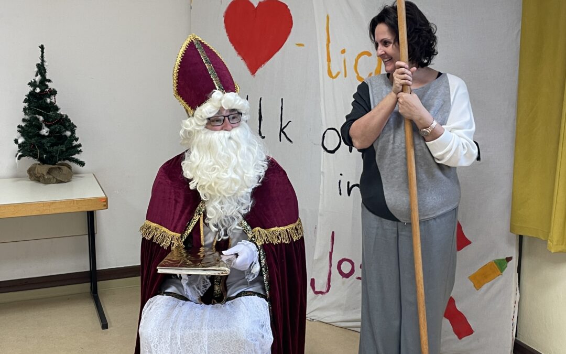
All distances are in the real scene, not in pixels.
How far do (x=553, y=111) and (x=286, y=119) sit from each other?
4.45 feet

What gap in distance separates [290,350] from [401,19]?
127cm

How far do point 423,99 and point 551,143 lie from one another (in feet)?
2.68

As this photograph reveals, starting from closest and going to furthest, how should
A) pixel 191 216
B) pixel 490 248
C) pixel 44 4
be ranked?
pixel 191 216 < pixel 490 248 < pixel 44 4

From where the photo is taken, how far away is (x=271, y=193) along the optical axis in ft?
7.10

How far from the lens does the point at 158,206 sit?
2160mm

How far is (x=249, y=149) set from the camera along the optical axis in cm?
212

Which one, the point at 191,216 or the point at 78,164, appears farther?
the point at 78,164

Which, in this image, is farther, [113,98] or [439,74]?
[113,98]

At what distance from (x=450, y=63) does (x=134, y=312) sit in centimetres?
227

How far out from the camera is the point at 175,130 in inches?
148

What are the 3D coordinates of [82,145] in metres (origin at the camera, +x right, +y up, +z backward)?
(-1.24, 0.20, -3.55)

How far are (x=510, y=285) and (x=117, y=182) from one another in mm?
2404

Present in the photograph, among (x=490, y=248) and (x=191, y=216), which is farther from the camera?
(x=490, y=248)

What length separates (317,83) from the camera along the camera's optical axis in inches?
122

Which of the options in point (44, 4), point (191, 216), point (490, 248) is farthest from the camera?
point (44, 4)

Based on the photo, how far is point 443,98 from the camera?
2074 mm

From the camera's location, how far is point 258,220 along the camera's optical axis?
2.14 m

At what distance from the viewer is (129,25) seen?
3.58 metres

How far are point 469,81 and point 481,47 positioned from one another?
164 millimetres

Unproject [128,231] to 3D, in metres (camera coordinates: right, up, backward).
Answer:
(-1.02, -0.36, -3.78)

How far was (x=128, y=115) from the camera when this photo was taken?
3646 millimetres

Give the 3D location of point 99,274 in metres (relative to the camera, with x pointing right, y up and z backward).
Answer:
(-1.20, -0.63, -3.74)
